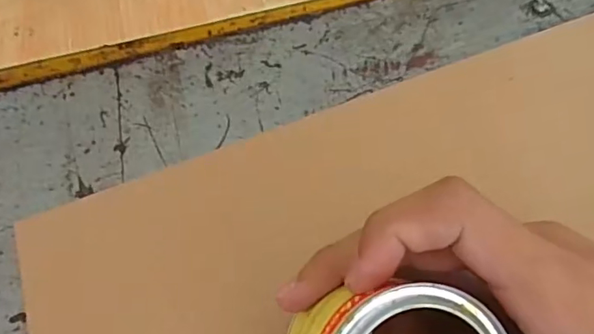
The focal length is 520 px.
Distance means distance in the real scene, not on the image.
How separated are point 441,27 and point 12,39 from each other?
9.48 inches

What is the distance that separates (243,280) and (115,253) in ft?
0.189

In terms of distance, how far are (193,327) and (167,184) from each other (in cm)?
7.1

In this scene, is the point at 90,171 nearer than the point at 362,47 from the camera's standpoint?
Yes

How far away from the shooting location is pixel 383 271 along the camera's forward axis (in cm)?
14.8

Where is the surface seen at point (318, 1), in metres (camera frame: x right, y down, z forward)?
(0.013, -0.098, 0.308)

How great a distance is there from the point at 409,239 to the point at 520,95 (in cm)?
16.0

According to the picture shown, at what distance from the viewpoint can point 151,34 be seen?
0.294m

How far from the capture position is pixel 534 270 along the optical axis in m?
0.138

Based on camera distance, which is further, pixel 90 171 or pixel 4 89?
pixel 4 89

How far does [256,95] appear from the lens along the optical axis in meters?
0.277

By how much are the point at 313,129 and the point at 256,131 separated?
0.095 feet

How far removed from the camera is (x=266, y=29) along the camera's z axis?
0.989 feet

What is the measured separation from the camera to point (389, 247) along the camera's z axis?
0.476 ft

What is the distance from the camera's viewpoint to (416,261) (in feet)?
0.539

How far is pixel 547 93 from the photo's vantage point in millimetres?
266

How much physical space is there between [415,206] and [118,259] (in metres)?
0.142

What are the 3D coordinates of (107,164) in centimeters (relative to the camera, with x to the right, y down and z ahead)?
(-9.3, -0.1, 26.0)

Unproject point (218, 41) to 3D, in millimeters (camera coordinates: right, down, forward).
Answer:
(-45, -72, 299)

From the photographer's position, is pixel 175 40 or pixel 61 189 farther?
pixel 175 40

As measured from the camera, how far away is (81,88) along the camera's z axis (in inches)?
11.26
